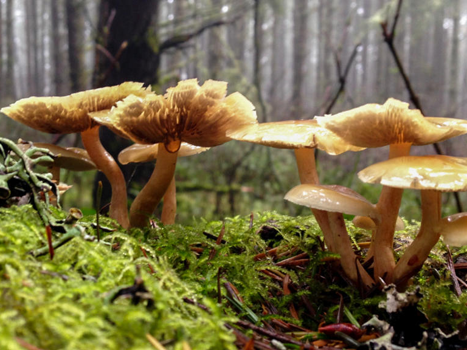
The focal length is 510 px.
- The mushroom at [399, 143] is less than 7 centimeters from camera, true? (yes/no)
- no
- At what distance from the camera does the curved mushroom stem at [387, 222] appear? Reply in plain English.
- The distance from the camera to the curved mushroom stem at [387, 222] comes out to 13.7 centimeters.
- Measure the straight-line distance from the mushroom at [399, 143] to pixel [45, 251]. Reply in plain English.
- A string stretched from the mushroom at [399, 143] to pixel [45, 251] would measure 9.5 centimeters.
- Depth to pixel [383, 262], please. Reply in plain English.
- The camera depth at pixel [383, 262] is 13.7 centimeters.
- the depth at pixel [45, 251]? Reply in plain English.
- From where the picture was taken, pixel [45, 251] is about 10.6 centimeters away.
